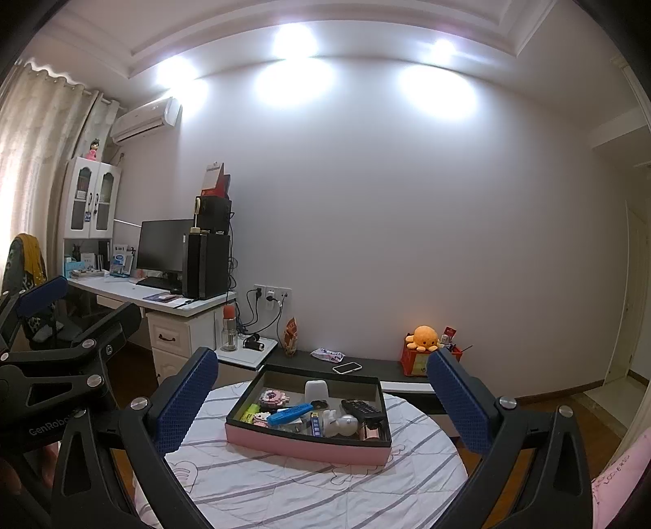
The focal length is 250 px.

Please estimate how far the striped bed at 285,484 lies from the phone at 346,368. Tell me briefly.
1.11 m or so.
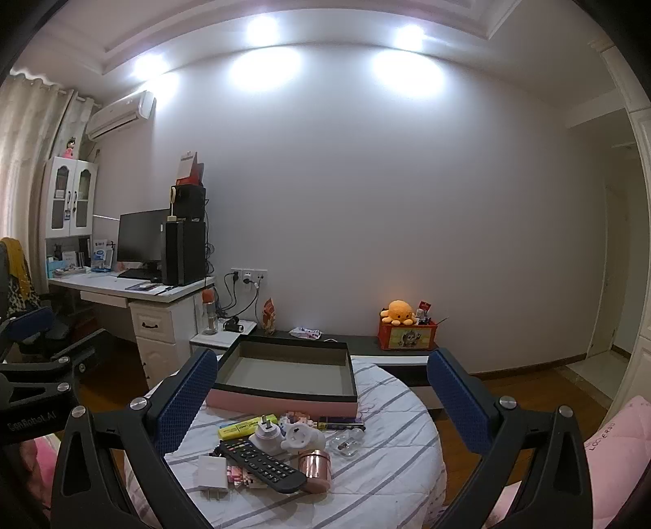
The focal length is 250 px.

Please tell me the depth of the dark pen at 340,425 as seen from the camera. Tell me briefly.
Around 0.37 m.
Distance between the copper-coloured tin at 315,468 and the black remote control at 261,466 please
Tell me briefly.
Approximately 0.07 m.
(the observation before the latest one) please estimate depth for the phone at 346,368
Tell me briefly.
Roughly 1.36 m.
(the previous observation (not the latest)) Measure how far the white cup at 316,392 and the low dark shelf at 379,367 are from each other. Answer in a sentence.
That's roughly 0.99 m.
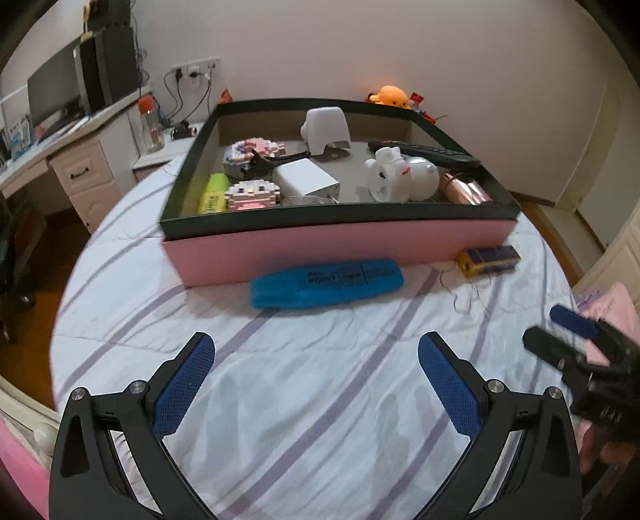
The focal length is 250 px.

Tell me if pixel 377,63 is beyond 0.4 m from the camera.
Yep
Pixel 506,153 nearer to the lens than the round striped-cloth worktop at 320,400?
Nope
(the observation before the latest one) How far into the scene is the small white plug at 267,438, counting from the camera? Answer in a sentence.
I'd estimate 0.30 m.
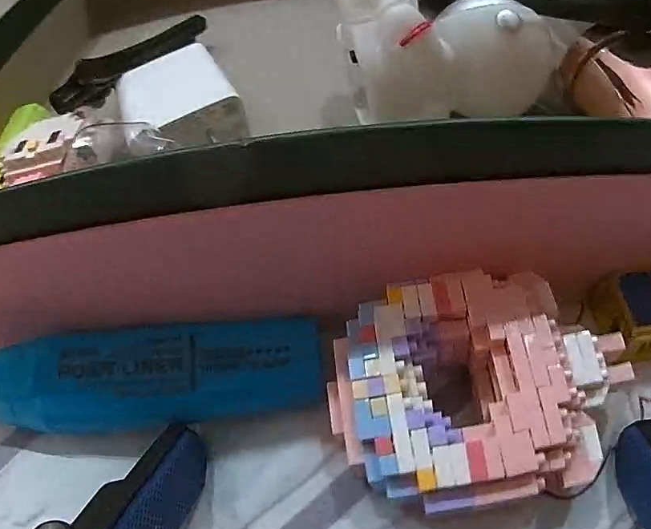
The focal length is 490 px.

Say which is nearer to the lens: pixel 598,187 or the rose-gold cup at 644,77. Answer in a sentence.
Pixel 598,187 is the nearer one.
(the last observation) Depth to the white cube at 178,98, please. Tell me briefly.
Maybe 0.15 m.
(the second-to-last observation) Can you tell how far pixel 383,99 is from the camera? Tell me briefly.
Maybe 0.93 m.
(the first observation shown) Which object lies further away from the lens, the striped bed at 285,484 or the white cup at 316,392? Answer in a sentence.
That's the white cup.
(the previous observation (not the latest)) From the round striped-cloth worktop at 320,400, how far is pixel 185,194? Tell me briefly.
0.16 m
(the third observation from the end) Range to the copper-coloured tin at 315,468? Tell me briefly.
0.25 m.
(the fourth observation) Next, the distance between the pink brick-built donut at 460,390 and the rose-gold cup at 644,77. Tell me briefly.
Around 0.10 m.
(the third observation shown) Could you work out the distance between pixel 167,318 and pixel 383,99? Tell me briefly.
About 1.19 m, straight-line.
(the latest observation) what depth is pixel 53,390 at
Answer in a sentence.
I'd estimate 0.11 m.
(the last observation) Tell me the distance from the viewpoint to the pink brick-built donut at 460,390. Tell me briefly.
0.11 m.
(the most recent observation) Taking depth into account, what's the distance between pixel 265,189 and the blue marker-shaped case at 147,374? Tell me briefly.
roughly 0.05 m
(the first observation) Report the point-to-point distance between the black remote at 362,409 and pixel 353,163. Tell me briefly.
approx 1.37 m
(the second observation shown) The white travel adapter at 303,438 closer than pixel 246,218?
Yep
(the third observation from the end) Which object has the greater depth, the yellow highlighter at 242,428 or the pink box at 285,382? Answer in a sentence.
The pink box is the farther one.
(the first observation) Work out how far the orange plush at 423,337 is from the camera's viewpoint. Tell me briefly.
1.26 m.
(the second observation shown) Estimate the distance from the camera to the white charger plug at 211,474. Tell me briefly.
Roughly 0.23 m.
